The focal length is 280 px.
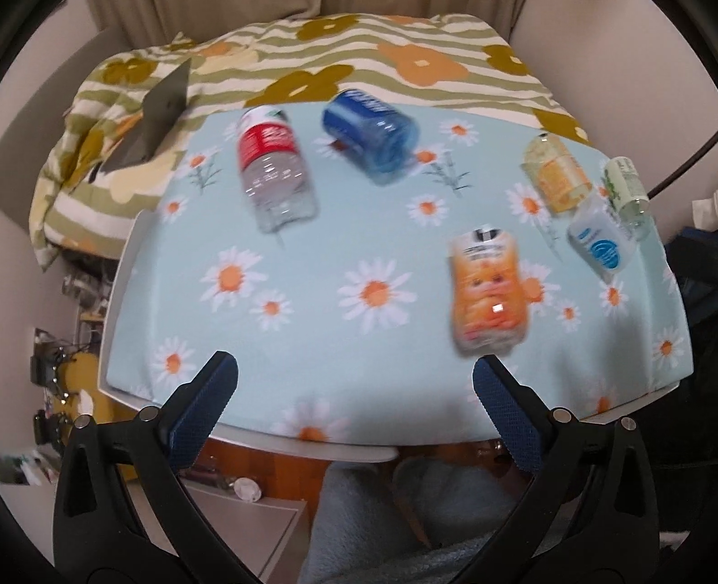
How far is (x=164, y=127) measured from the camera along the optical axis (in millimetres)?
562

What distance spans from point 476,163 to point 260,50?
0.98 metres

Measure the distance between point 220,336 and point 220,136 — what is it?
271 millimetres

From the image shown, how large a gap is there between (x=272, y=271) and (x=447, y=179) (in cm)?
20.4

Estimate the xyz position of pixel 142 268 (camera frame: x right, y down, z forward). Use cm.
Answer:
(-22.8, -2.1, 23.0)

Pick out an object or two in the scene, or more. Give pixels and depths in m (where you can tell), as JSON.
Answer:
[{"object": "blue logo", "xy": [602, 242]}, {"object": "striped flowered blanket", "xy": [359, 65], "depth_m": 0.581}, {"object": "grey laptop", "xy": [163, 115], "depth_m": 0.518}, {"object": "daisy tablecloth", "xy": [312, 251], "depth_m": 0.250}, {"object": "orange cartoon-print cup", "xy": [488, 292], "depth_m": 0.180}]

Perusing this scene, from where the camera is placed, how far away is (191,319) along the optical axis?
0.23 meters

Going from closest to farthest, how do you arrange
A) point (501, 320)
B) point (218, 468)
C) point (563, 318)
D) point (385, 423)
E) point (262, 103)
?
point (501, 320) < point (385, 423) < point (563, 318) < point (262, 103) < point (218, 468)

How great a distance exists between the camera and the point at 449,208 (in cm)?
26.4

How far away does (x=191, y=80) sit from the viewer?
2.068ft

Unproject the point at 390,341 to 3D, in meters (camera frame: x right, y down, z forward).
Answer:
(0.026, 0.040, 0.225)

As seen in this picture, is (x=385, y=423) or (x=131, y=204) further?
(x=131, y=204)

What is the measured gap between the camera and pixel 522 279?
0.24m

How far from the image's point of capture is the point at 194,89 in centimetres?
63.6

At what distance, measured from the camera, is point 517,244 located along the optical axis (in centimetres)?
25.2

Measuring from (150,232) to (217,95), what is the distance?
0.69m

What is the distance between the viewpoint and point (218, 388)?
91mm

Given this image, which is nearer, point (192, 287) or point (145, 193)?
point (192, 287)
